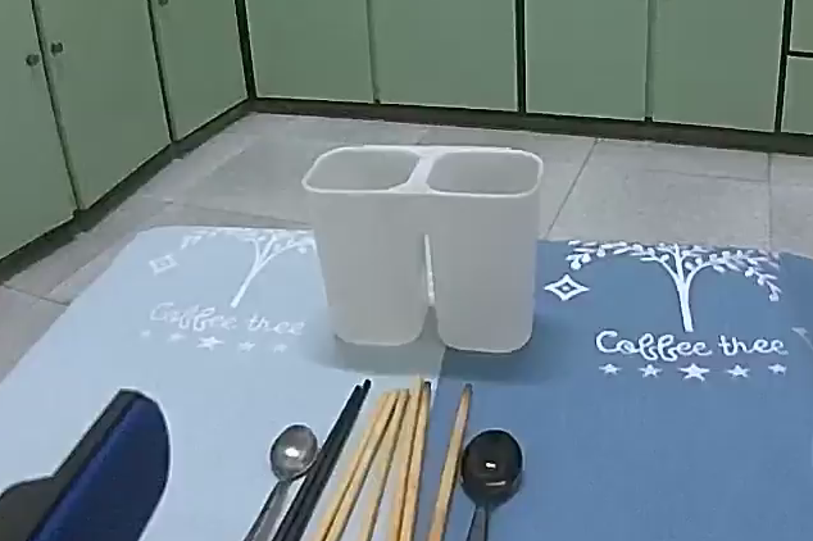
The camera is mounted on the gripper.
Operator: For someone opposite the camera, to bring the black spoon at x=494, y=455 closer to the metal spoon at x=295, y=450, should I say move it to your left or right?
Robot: Right
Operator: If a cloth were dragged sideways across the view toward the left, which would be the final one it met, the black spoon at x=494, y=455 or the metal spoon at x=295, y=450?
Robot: The metal spoon
